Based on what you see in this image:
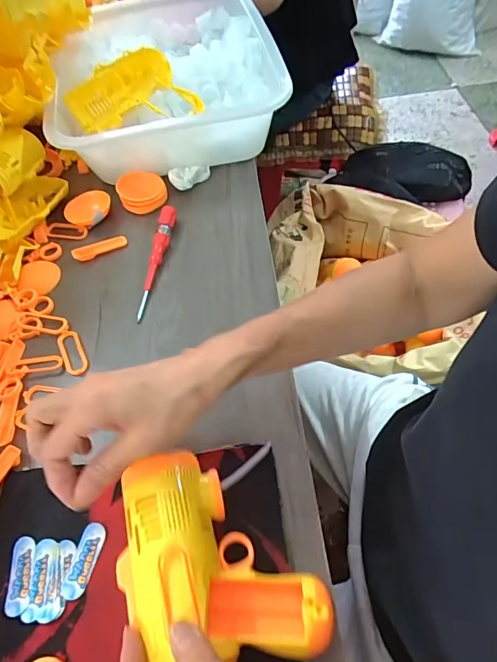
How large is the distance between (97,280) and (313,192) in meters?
0.465

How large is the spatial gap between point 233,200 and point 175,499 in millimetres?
369

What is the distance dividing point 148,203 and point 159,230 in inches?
2.07

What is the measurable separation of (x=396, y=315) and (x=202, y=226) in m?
0.263

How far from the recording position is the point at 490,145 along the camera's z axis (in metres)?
1.577

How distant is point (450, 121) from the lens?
5.303ft

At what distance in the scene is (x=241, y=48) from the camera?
1.920 feet

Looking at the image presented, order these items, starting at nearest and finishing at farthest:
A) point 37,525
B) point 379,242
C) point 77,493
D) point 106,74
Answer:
point 77,493, point 37,525, point 106,74, point 379,242

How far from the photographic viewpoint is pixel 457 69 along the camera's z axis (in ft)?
5.940

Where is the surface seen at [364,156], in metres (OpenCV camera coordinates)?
(0.253, -0.381, 0.928)

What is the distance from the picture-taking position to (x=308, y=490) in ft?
1.136

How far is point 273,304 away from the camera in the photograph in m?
0.453

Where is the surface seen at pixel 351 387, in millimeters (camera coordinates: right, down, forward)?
(128, 70, 529)

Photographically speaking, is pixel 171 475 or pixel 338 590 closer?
pixel 171 475

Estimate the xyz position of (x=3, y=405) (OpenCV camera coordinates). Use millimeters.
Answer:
(-229, 70, 397)

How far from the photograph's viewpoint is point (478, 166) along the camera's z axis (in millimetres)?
1497

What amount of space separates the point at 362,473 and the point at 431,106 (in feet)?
5.630

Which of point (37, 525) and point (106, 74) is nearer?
point (37, 525)

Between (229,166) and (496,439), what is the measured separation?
46.5 cm

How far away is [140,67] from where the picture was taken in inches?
20.80

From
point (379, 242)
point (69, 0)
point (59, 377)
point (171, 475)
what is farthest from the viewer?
point (379, 242)

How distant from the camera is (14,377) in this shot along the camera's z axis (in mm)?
410

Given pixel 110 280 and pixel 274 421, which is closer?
pixel 274 421
